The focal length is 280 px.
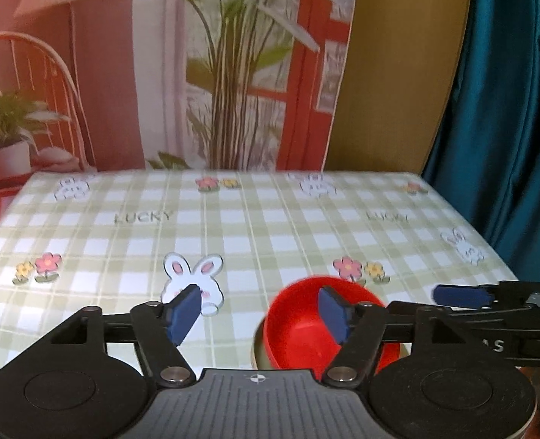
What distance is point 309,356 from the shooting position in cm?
24.7

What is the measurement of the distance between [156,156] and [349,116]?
397 millimetres

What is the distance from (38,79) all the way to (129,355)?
0.458 metres

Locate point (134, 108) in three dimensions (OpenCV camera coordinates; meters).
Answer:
(-0.237, -0.196, 0.431)

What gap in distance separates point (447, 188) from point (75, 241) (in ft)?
2.544

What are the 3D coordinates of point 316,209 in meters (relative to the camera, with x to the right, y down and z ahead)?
(0.076, -0.016, 0.457)

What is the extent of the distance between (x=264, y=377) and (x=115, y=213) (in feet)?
1.286

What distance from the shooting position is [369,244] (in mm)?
404

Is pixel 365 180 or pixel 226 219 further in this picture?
pixel 365 180

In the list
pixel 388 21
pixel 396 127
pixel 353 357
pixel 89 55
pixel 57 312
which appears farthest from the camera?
pixel 396 127

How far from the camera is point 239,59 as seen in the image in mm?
422

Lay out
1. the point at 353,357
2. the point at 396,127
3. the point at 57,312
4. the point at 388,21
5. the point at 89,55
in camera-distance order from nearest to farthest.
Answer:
1. the point at 353,357
2. the point at 57,312
3. the point at 89,55
4. the point at 388,21
5. the point at 396,127

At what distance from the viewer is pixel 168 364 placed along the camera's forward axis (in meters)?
0.061

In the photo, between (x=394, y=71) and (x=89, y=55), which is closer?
(x=89, y=55)

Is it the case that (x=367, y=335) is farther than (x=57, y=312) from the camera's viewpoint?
No

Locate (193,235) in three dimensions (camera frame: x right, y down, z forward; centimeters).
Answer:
(-10.0, 2.1, 36.4)

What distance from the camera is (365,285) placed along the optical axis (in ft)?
1.103

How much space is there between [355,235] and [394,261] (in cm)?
7.3

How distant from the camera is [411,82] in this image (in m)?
0.511

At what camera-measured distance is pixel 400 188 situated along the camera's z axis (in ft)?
1.861

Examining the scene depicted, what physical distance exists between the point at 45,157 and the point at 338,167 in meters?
0.631

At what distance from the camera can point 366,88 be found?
0.509 m

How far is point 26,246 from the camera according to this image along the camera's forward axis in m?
0.286
